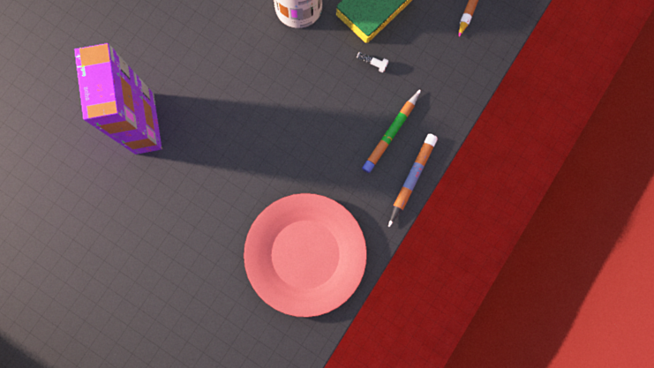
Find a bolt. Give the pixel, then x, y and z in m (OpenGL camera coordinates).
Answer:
(373, 61), at (0.067, 0.177, -0.821)

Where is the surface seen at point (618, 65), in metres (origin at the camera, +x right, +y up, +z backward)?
(0.802, 0.325, -1.573)

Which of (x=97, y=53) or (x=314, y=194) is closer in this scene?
(x=97, y=53)

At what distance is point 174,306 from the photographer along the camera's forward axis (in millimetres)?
776

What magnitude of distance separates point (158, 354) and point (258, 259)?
182mm

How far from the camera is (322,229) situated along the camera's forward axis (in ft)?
2.59

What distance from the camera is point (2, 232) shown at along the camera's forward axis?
78.9cm

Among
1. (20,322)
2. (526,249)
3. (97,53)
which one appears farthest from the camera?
(526,249)

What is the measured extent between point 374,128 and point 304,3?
0.20 meters

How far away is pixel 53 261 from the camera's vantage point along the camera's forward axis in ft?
2.57

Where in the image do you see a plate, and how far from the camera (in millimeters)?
[304, 255], 785 millimeters

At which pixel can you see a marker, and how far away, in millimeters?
[413, 176], 794 millimeters

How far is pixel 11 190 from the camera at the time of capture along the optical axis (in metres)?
0.80

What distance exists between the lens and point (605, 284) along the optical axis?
0.89 meters

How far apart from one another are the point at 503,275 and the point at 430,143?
2.451ft

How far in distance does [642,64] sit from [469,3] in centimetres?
78.6

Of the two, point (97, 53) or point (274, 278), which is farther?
point (274, 278)

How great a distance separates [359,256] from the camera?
2.542 feet

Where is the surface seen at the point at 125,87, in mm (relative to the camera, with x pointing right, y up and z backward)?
(-242, 116, -684)

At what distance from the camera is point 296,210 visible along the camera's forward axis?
0.79 metres
